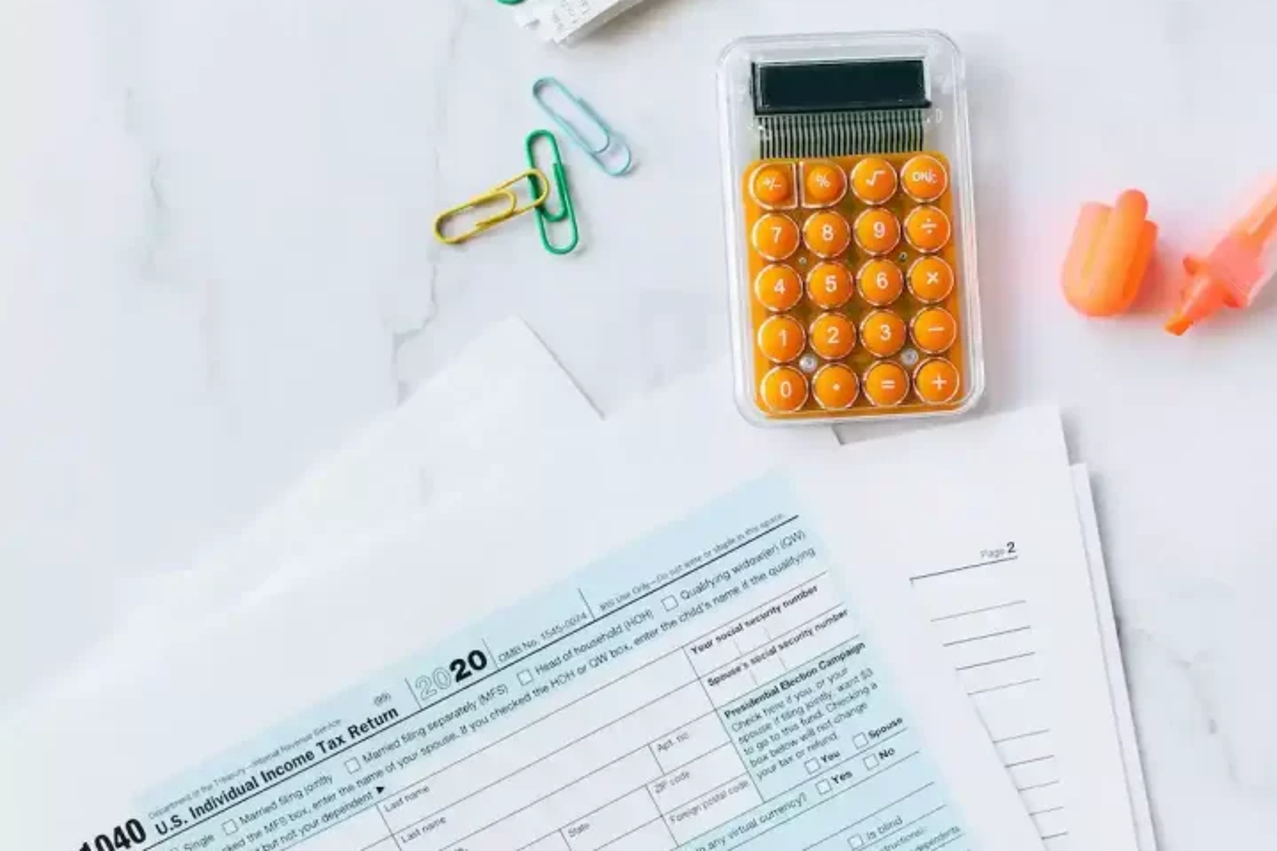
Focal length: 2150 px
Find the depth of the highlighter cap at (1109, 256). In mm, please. 479 mm.
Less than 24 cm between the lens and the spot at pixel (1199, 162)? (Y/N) N.
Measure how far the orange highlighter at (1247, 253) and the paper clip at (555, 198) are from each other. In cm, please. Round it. 16 cm.
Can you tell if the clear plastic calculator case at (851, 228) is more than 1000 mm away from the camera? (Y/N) N.
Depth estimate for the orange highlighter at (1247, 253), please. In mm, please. 483 mm.
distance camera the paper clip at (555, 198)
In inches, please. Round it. 19 in.
